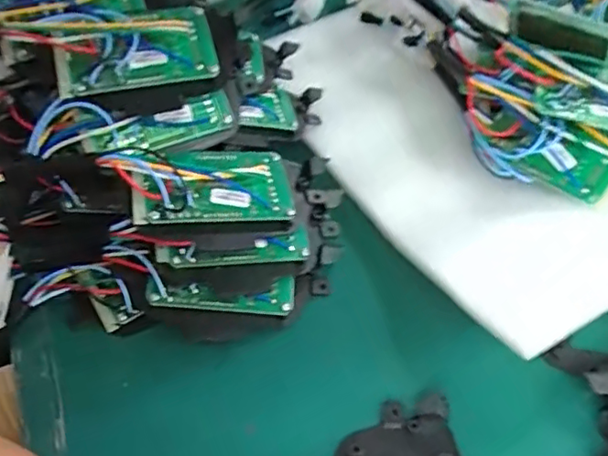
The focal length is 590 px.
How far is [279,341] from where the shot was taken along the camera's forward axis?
1.029 ft

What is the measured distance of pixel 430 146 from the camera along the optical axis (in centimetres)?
38.0

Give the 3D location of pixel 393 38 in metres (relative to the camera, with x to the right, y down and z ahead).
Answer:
(0.065, -0.138, 0.430)

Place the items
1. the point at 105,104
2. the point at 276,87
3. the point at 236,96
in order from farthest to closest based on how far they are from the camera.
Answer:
the point at 276,87
the point at 236,96
the point at 105,104

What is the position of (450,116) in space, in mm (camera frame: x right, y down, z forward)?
(95, -73, 385)

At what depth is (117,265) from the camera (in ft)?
1.034

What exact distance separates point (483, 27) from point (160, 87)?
23.4cm

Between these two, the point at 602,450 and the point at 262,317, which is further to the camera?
the point at 262,317

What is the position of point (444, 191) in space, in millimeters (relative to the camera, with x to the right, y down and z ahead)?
(84, -22, 353)

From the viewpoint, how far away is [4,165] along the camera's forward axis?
30.9 centimetres

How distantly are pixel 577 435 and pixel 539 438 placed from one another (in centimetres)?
1.7

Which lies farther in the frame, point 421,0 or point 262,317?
point 421,0

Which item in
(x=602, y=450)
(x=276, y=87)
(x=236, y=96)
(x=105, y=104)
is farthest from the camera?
(x=276, y=87)

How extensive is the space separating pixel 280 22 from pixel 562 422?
1.197 feet

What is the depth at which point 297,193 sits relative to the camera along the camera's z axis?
1.070ft

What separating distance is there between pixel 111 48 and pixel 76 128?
47 millimetres

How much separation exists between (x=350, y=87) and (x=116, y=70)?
0.169 m

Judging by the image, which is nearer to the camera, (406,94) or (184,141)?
(184,141)

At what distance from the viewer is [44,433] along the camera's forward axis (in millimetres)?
292

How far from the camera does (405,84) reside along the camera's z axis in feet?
1.364

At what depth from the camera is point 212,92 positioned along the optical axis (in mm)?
324

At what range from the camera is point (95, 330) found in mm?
318

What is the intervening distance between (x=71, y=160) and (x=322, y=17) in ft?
0.825
